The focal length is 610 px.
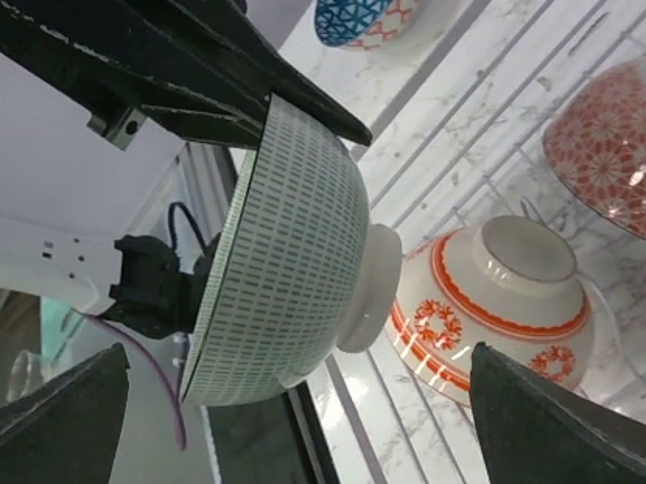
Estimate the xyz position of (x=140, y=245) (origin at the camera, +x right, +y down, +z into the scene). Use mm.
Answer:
(-175, 3, 580)

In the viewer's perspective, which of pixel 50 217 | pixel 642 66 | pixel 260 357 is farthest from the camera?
pixel 50 217

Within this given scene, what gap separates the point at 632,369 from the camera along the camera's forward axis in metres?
0.339

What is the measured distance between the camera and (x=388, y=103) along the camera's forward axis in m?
0.565

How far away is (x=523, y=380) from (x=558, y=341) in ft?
0.594

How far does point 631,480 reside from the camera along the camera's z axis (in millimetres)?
76

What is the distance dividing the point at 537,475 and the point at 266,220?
93 millimetres

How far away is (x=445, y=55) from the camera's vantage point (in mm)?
523

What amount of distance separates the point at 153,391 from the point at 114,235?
1.003 ft

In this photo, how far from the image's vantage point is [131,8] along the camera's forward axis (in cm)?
18.0

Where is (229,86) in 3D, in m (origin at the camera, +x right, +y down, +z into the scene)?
(-0.030, -0.049, 0.194)

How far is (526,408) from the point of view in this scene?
0.367ft

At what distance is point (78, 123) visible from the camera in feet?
2.642

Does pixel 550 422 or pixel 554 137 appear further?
pixel 554 137

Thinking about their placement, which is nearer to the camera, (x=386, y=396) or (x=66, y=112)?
(x=386, y=396)

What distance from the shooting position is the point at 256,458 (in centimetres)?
56.5

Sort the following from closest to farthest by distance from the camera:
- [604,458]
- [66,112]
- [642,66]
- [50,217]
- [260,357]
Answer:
[604,458] < [260,357] < [642,66] < [66,112] < [50,217]

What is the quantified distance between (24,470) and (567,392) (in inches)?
3.71

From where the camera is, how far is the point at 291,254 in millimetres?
170

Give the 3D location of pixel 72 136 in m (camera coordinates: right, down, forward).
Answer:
(-0.336, -0.141, 0.813)

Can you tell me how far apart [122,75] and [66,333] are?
0.954 meters

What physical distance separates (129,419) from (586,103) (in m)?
0.705

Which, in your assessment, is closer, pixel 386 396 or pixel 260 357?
pixel 260 357
